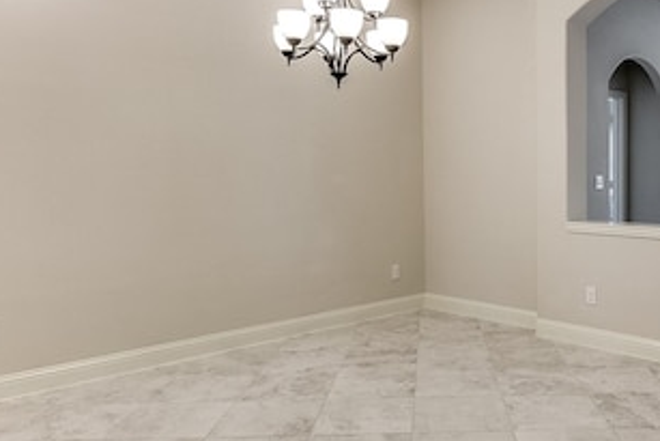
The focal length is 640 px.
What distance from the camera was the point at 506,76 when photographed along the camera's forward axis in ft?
16.7

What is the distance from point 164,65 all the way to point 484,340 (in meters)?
3.00

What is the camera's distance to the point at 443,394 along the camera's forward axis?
3.77 metres

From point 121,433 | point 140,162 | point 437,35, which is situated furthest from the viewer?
point 437,35

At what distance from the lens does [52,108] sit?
4.24 m

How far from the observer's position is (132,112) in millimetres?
4494

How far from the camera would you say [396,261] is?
19.0ft

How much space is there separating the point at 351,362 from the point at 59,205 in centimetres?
205

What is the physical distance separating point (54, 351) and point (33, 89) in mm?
1562

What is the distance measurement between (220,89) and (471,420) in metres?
2.87

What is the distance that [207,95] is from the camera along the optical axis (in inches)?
187

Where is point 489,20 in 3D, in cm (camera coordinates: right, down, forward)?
(135, -170, 520)

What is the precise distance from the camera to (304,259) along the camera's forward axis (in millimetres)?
5275

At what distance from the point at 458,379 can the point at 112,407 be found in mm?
1955

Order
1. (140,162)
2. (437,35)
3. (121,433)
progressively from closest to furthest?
(121,433)
(140,162)
(437,35)

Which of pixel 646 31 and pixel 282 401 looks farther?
pixel 646 31

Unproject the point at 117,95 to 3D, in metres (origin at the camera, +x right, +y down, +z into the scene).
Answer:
(-1.30, -0.81, 4.43)

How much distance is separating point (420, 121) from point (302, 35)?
2.69 m

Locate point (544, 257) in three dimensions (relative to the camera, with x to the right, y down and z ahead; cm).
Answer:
(166, 29, 478)

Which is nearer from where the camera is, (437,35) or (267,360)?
(267,360)

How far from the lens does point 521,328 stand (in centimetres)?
510

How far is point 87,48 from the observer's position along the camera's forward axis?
432cm
